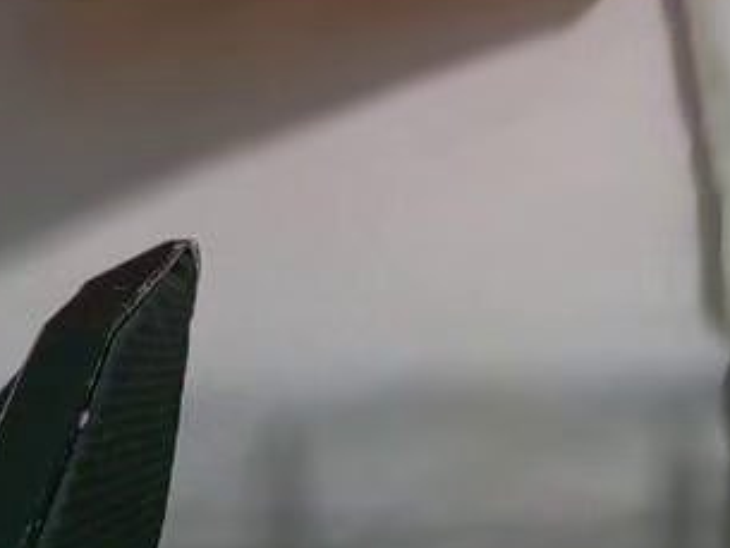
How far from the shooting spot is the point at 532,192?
20.1cm

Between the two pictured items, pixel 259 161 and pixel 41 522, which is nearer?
pixel 41 522

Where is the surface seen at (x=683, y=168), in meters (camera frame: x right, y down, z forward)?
(0.065, -0.021, 0.194)

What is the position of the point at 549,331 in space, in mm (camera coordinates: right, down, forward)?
(38, 11, 200)

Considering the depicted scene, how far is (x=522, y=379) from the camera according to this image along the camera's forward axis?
202mm

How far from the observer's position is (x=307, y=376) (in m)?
0.21

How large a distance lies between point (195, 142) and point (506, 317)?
0.266 ft

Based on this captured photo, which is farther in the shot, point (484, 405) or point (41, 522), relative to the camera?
point (484, 405)

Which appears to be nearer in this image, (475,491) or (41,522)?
(41,522)

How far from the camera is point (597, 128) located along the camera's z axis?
0.662 ft

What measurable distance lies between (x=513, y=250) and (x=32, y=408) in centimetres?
13.2

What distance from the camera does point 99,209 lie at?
8.63 inches

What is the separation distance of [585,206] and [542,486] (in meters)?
0.06

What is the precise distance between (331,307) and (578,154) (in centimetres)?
6.1

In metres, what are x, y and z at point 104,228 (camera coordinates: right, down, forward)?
(-0.057, -0.010, 0.217)

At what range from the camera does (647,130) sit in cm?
19.9

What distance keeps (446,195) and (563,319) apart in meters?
0.04

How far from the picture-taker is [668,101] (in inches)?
7.78

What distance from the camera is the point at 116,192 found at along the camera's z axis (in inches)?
8.67

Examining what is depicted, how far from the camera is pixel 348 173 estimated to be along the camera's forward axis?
0.21 metres

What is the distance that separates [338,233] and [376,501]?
0.190 feet
